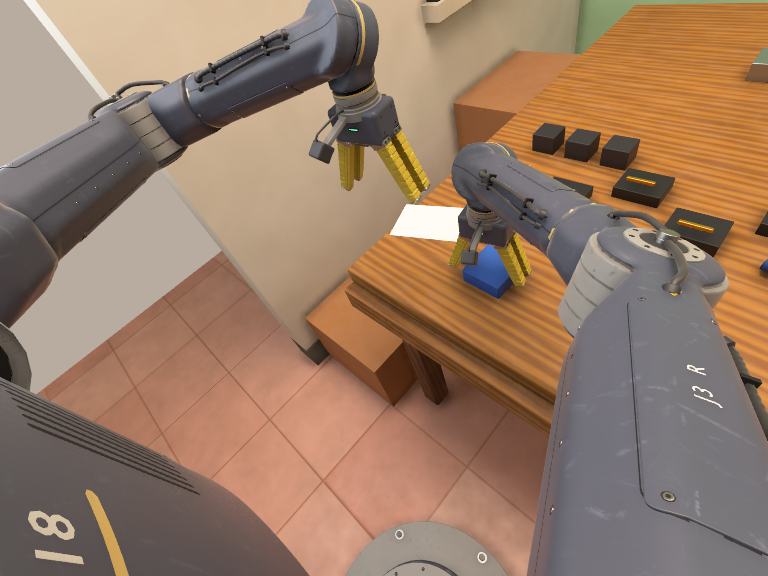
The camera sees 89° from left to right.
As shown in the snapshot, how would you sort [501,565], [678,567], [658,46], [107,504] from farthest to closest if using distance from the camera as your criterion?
[658,46]
[501,565]
[107,504]
[678,567]

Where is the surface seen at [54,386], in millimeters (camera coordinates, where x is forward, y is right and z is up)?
(2051, -1730, -517)

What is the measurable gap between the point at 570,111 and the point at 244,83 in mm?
990

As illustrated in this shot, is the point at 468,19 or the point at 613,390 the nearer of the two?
the point at 613,390

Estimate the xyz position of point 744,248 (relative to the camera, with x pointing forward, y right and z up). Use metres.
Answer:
(0.722, 0.666, 0.073)

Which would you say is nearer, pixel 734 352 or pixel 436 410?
pixel 734 352

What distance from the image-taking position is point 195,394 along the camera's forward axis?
1782mm

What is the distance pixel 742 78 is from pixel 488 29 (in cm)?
92.5

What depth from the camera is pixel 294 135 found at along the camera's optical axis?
3.904ft

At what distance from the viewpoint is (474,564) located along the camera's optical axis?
3.588 ft

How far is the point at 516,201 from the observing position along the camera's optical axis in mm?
491

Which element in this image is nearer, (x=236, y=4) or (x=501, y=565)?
(x=236, y=4)

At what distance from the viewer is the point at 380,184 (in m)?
1.537

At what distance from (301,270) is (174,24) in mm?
785

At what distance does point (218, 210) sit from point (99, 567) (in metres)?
1.110

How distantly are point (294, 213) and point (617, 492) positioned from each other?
1.268 m

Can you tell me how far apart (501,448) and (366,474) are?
0.473 metres

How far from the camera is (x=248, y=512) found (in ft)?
1.017

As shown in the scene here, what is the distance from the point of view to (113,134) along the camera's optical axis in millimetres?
496

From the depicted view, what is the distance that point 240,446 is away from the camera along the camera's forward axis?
1.559 m

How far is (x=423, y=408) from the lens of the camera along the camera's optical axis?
1468 millimetres

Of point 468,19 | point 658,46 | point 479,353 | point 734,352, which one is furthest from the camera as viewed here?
point 468,19

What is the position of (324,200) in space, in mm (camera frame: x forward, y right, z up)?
(1374, -209, 308)
